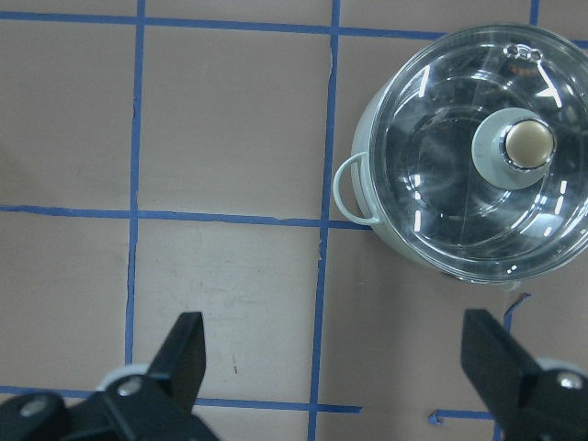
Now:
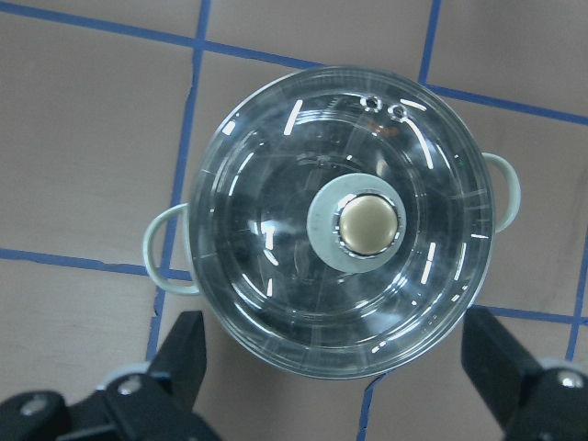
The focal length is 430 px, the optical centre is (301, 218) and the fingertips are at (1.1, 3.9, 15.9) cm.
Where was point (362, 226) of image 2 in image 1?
[525, 145]
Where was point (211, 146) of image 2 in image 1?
[383, 104]
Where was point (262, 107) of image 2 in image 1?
[419, 65]
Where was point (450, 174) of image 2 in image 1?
[581, 109]
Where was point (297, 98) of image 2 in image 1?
[446, 55]
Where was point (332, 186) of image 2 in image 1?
[488, 122]
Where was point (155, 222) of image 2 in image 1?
[340, 170]
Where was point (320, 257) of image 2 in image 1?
[483, 180]
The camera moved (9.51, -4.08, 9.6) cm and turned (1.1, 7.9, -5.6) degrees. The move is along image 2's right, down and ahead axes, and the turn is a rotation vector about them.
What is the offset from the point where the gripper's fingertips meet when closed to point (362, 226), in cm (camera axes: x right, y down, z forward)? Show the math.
In image 1: (525, 145)
Lens distortion: small
Corrected for the turn = (525, 145) rotated by (-1.1, -7.9, 5.6) degrees = (459, 176)
Parallax in x = 459 - 362 = 97 px
Pixels from centre = 459 - 301 = 158 px
Depth = (focal length · move right - pixels from centre · move ahead) / parallax = (430 · 9.51 - 158 · 9.6) / 97 = (4089.3 - 1516.8) / 97 = 2572.5 / 97 = 26.5 cm
Right of the camera = (x - centre x) · depth / focal length = (362 - 301) · 26.5 / 430 = 3.8 cm
Down from the camera = (y - centre y) · depth / focal length = (226 - 218) · 26.5 / 430 = 0.5 cm
Offset = (right, down, depth) - fingertips = (3.8, 0.5, 26.5) - (1.1, 3.9, 15.9) = (2.7, -3.4, 10.6) cm
Between the fingers? no
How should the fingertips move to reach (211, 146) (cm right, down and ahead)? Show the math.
In image 1: (383, 104)
Lens distortion: small
Corrected for the turn = (383, 104) rotated by (-1.1, -7.9, 5.6) degrees = (333, 120)
Parallax in x = 333 - 211 = 122 px
Pixels from centre = 333 - 301 = 32 px
Depth = (focal length · move right - pixels from centre · move ahead) / parallax = (430 · 9.51 - 32 · 9.6) / 122 = (4089.3 - 307.2) / 122 = 3782.1 / 122 = 31.0 cm
Right of the camera = (x - centre x) · depth / focal length = (211 - 301) · 31.0 / 430 = -6.5 cm
Down from the camera = (y - centre y) · depth / focal length = (146 - 218) · 31.0 / 430 = -5.2 cm
Offset = (right, down, depth) - fingertips = (-6.5, -5.2, 31.0) - (1.1, 3.9, 15.9) = (-7.6, -9.1, 15.1) cm
Between the fingers? no
